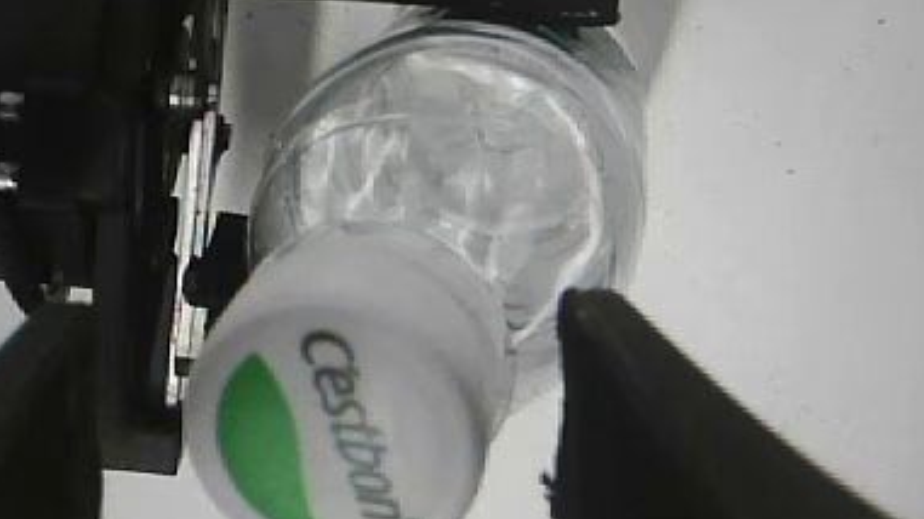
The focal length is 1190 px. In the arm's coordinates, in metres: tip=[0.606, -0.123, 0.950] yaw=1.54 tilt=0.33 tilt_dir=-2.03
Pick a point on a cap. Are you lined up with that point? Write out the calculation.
Cap: at (340, 432)
Going straight down, the gripper lands at: (329, 391)
Offset right in the image ≈ 0.003 m
Offset up in the image ≈ -0.002 m
Image right, in the arm's axes = (cos(yaw), sin(yaw)) = (cos(1.54), sin(1.54)) = (0.031, 1.000)
Image up, in the arm's axes = (-sin(yaw), cos(yaw)) = (-1.000, 0.031)
Move = offset right × image right + offset up × image up = 0.003 × (0.031, 1.000) + (-0.002) × (-1.000, 0.031) = (0.002, 0.003) m
New position = tip + move = (0.606, -0.123) + (0.002, 0.003) = (0.608, -0.120) m
Length of the move = √(0.002² + 0.003²) = 0.004 m
Lined up (within 0.02 m)? 0.004 < 0.02, so yes
